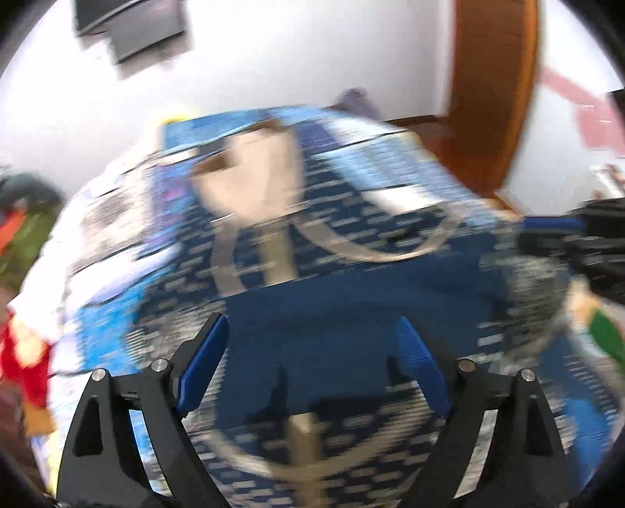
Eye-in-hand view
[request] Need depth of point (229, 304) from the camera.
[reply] The scene depth at point (229, 304) is 25.0 centimetres.
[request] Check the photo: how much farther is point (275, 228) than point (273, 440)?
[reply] Point (275, 228) sits deeper in the scene than point (273, 440), by 10.1 centimetres.
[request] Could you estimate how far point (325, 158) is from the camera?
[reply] By my estimate, point (325, 158) is 40.3 centimetres from the camera.
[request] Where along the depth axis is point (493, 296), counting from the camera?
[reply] Point (493, 296) sits 19.5 centimetres from the camera.
